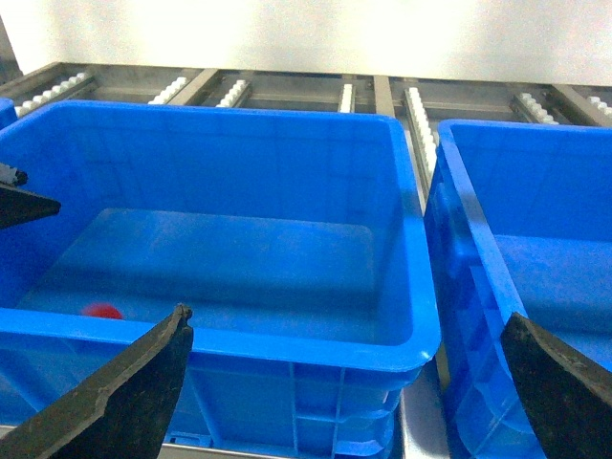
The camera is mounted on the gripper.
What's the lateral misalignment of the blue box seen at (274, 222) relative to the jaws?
6.8 cm left, roughly.

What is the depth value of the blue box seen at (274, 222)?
Estimated at 53.7 cm.

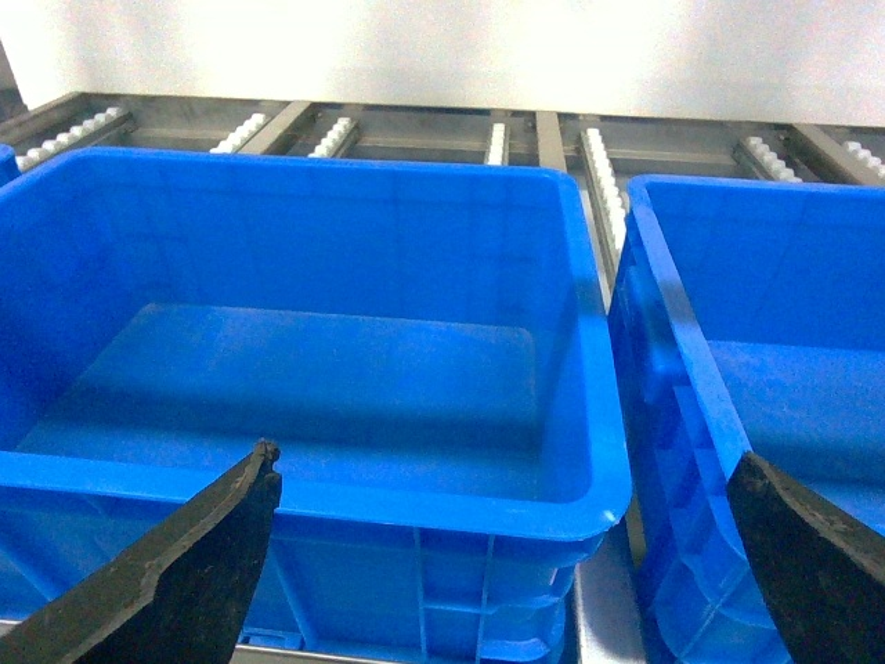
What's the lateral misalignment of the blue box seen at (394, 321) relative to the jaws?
7.1 cm left, roughly.

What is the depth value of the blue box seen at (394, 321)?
Estimated at 54.0 cm.

